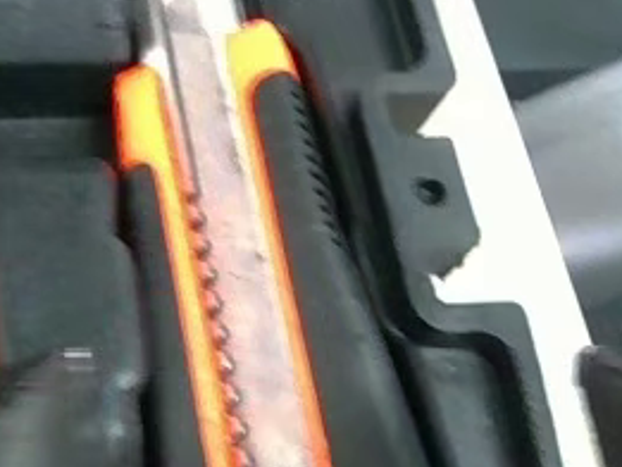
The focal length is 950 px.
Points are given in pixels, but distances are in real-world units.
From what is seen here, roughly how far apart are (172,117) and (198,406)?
47 millimetres

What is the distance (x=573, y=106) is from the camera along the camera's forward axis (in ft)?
1.300

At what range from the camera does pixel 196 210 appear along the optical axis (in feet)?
0.455

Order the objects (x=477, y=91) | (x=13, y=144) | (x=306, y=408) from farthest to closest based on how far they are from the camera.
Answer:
(x=477, y=91) > (x=13, y=144) > (x=306, y=408)

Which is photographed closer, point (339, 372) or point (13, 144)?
point (339, 372)

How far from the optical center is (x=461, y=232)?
13.9 cm

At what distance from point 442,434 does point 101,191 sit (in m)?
0.059

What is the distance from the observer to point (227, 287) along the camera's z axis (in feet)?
0.438

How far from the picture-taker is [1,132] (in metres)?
0.154

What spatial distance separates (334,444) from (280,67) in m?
0.059

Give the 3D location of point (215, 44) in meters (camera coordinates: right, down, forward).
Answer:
(-0.015, -0.030, 0.153)

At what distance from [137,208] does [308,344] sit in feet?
0.108

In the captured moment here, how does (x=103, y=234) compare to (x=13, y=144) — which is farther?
(x=13, y=144)

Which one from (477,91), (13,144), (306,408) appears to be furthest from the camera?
(477,91)

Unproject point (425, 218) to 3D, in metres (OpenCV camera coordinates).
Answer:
(0.016, -0.002, 0.139)

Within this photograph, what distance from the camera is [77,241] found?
129mm

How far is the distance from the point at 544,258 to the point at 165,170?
0.073m

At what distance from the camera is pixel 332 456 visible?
124 mm

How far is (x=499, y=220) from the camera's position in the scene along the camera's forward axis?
17.4 centimetres

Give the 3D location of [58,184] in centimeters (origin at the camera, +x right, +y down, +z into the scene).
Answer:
(-3.6, -0.7, 13.3)

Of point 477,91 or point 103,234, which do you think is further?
point 477,91

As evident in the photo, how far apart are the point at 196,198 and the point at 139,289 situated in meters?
0.017

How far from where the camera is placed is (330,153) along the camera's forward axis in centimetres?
14.9
